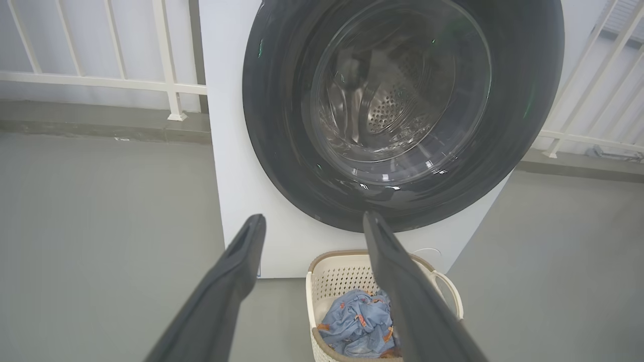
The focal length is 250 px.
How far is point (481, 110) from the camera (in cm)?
41.6
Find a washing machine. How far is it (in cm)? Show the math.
Location: (381, 97)
Edge pixels: (212, 139), (534, 139)
Apparent size = 534 - 212 = 322 px
Actual size ≈ 52.9 cm
Depth = focal length · actual size / apparent size = 250 · 52.9 / 322 = 41.1 cm
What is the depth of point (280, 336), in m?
0.51
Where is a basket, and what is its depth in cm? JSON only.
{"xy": [338, 274], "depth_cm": 57.4}
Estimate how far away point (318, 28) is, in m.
0.32
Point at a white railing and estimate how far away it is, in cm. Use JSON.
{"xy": [171, 87], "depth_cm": 105.1}
